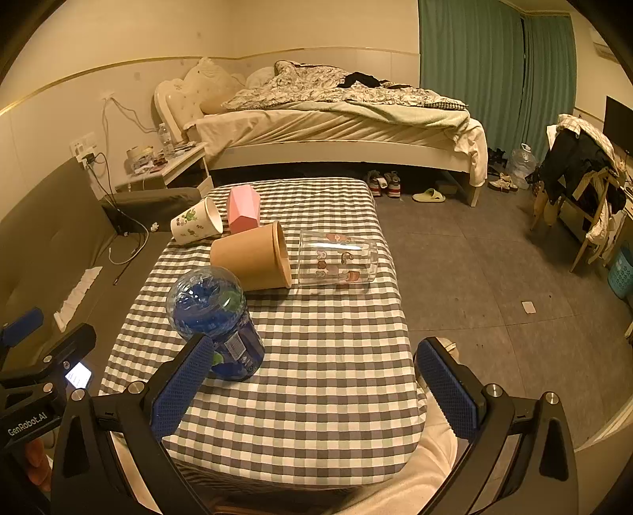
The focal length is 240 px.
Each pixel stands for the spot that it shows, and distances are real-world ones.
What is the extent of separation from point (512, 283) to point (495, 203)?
3.023 feet

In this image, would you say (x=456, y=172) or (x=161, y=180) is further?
(x=456, y=172)

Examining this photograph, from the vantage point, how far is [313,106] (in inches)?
46.76

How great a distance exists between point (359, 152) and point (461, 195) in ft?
2.83

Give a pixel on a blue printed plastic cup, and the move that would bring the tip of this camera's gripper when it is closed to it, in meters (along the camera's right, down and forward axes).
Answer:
(215,321), offset (-0.078, 0.006, 0.042)

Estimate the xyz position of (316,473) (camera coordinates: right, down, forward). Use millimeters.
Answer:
(0, 182, 157)

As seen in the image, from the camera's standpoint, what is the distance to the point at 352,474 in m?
0.15

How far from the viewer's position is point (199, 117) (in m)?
1.40

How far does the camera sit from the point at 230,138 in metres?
1.30

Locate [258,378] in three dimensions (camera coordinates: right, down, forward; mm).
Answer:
(-60, 117, 230)

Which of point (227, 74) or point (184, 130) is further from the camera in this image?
point (227, 74)

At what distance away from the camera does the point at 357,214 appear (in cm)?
43.9

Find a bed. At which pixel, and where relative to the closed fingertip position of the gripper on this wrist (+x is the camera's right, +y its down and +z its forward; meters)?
(336, 118), offset (0.114, -0.861, 1.059)

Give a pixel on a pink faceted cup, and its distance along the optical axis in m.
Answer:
(242, 208), 0.378 m

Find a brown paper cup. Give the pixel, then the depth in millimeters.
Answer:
[253, 258], 266 millimeters

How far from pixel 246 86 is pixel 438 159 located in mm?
1540

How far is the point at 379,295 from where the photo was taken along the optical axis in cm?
30.3

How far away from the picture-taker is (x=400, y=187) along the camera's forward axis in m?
1.56

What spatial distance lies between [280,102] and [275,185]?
3.405 ft

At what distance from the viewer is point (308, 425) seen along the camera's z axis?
7.57 inches

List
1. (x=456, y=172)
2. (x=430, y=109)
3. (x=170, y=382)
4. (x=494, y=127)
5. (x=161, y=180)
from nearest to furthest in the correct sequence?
(x=170, y=382), (x=161, y=180), (x=430, y=109), (x=456, y=172), (x=494, y=127)

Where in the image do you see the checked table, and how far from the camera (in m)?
[340,376], 0.229 m
